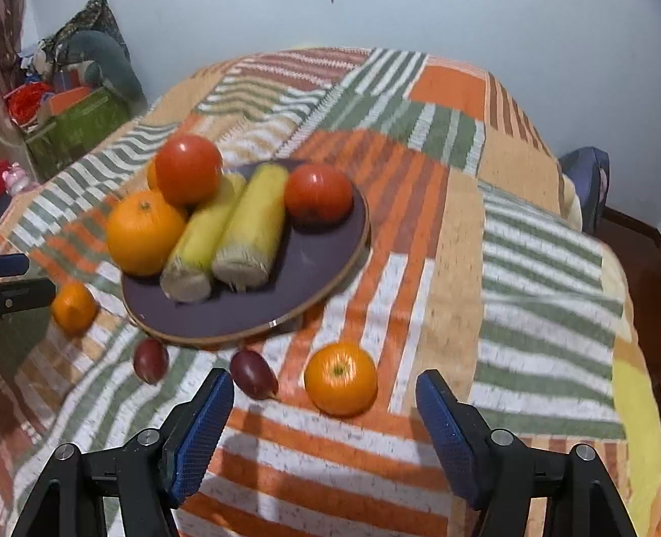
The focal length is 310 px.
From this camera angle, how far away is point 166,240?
193mm

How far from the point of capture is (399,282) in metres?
0.190

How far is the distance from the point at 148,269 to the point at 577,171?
55.19 inches

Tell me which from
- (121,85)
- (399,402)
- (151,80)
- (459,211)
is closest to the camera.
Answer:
(399,402)

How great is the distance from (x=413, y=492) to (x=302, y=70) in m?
0.561

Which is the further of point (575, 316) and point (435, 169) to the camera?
point (435, 169)

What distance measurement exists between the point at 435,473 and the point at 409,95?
451 millimetres

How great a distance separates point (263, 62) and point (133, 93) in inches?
48.15

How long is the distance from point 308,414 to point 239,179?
184mm

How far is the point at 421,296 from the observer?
0.181m

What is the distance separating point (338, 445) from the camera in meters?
0.127

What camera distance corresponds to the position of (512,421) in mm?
133

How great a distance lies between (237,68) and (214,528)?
586 mm

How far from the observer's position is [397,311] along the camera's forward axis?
0.169 m

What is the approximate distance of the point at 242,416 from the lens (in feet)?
0.444

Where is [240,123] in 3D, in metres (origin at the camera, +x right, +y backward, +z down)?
(-0.118, -0.376, -0.196)

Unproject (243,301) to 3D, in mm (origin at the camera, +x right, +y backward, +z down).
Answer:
(-54, -189, 20)

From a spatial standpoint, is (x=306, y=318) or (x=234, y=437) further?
(x=306, y=318)

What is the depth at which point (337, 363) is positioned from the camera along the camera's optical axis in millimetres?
135

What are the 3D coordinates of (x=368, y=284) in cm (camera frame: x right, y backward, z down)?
(2.3, -19.0, 0.9)

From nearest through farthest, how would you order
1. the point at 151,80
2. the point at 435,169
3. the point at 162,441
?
the point at 162,441 → the point at 435,169 → the point at 151,80

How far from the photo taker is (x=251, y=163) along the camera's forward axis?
284 millimetres

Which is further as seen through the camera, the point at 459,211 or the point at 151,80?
the point at 151,80
